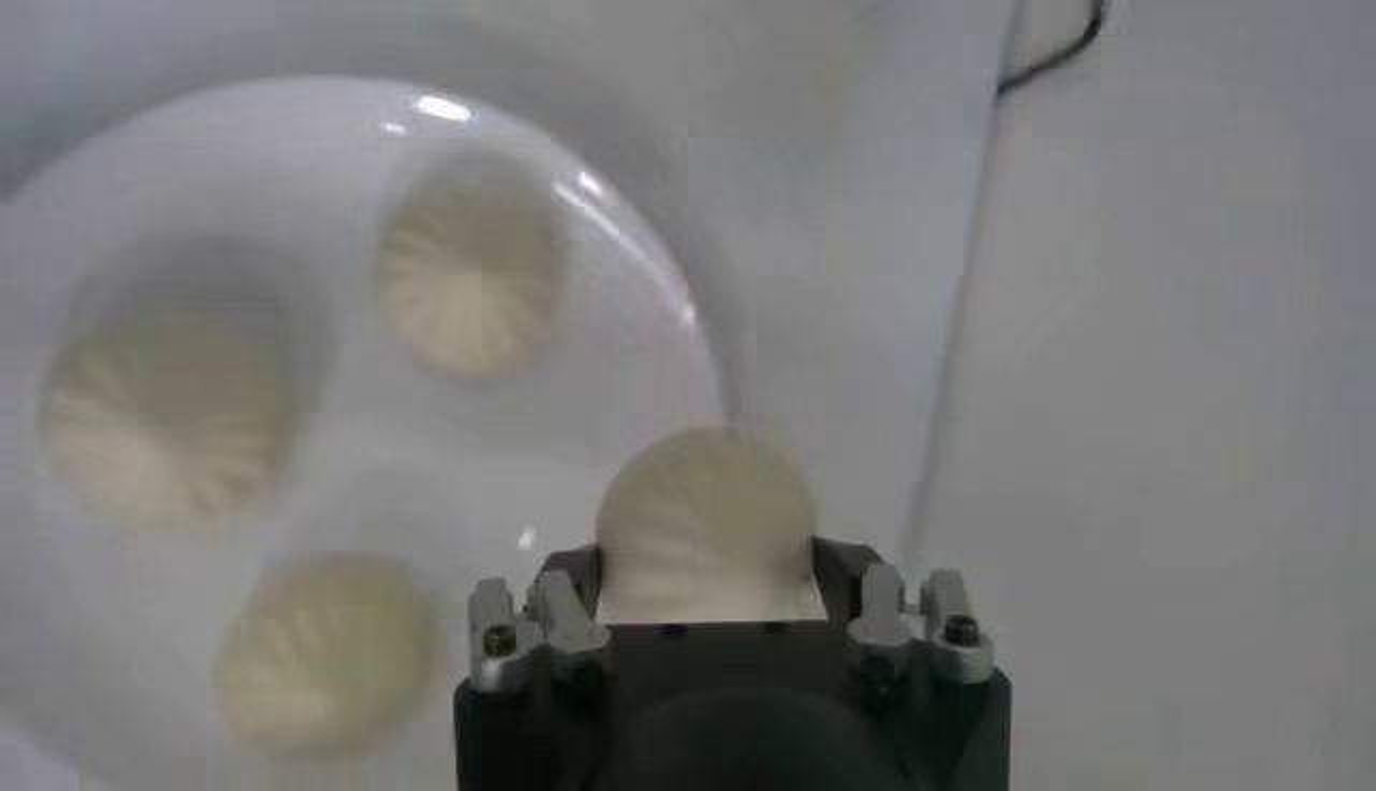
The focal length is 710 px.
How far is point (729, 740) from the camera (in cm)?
13.0
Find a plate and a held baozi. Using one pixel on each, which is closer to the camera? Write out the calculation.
Plate: at (280, 196), depth ≈ 29.1 cm
Held baozi: at (706, 516), depth ≈ 24.2 cm
Comparison: 24.2 < 29.1
Closer to the camera: held baozi
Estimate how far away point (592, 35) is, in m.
0.351
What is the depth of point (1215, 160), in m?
0.550
